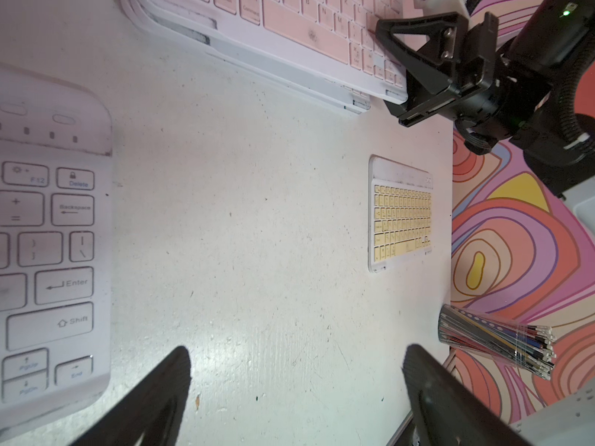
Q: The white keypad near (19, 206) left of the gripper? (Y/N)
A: Y
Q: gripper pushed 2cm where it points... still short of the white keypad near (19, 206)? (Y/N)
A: Y
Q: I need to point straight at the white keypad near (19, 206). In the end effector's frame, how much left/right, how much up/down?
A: 12.5cm left; 4.2cm up
